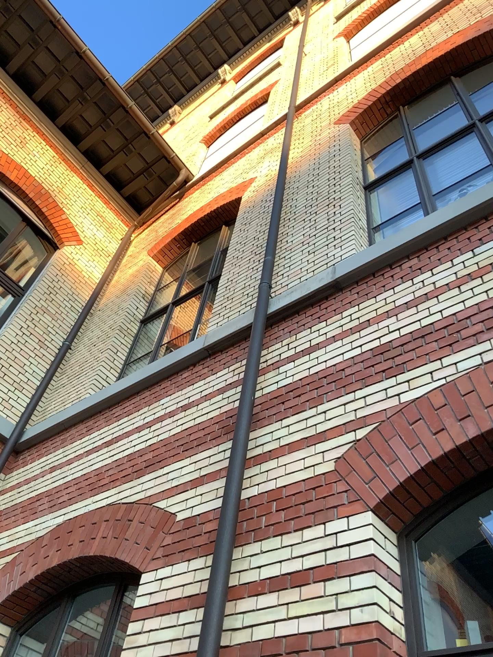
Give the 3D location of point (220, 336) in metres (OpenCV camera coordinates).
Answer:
(-0.21, 0.12, 4.64)

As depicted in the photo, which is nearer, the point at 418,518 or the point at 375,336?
the point at 418,518

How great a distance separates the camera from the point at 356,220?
15.5 feet

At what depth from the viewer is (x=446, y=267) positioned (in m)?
3.38

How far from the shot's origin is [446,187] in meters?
4.84

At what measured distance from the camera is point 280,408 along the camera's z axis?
11.3 ft

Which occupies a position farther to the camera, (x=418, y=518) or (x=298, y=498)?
(x=298, y=498)

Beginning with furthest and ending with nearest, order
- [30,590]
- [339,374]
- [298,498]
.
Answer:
[30,590] → [339,374] → [298,498]

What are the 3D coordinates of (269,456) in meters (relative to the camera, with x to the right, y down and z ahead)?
(0.14, 0.80, 3.22)

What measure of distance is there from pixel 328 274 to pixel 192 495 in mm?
1840

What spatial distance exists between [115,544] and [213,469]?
89 cm

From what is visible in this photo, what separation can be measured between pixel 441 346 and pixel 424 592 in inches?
49.6

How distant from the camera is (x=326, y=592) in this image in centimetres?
239

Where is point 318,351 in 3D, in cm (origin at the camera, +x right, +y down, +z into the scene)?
(49, 20, 364)

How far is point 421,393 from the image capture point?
2.83 m

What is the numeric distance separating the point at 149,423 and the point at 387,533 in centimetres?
249

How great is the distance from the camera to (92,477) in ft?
14.8

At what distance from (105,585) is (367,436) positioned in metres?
2.49

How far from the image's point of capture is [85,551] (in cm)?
387

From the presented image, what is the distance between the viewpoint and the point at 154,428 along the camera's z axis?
14.4 ft

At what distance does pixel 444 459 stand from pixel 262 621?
3.67ft

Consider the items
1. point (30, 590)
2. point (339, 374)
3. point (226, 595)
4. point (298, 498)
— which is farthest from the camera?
point (30, 590)

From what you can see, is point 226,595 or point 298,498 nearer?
point 226,595
